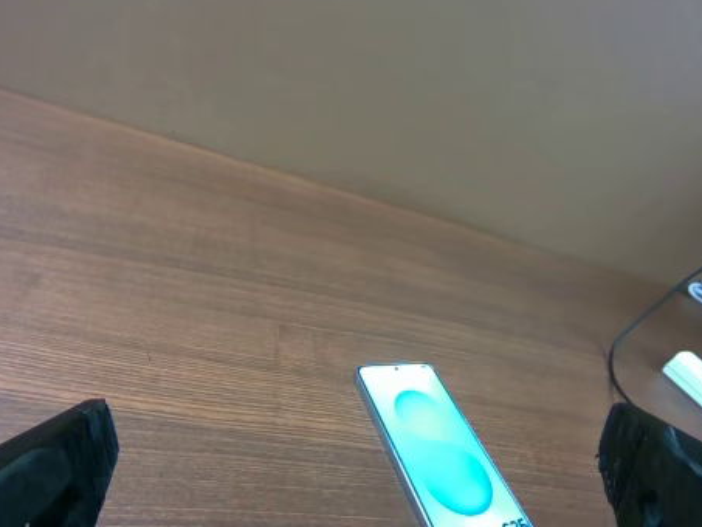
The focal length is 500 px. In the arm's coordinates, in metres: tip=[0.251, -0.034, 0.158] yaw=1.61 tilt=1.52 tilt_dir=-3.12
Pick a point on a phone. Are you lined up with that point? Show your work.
Phone: at (461, 495)
Where the gripper would land if lowered vertically: below the picture
Error right in the picture ≈ 0.130 m
Error up in the picture ≈ 0.127 m
Picture right, in the arm's axes = (cos(yaw), sin(yaw)) = (cos(1.61), sin(1.61)) = (-0.039, 0.999)
Picture up, in the arm's axes = (-sin(yaw), cos(yaw)) = (-0.999, -0.039)
Move = error right * picture right + error up * picture up = 0.130 * (-0.039, 0.999) + 0.127 * (-0.999, -0.039) = (-0.132, 0.125) m
Goal = tip + move = (0.251, -0.034) + (-0.132, 0.125) = (0.119, 0.091) m
Distance to move = sqrt((-0.132)^2 + 0.125^2) = 0.182 m
Lined up (within 0.02 m)? 0.182 >= 0.02, so no
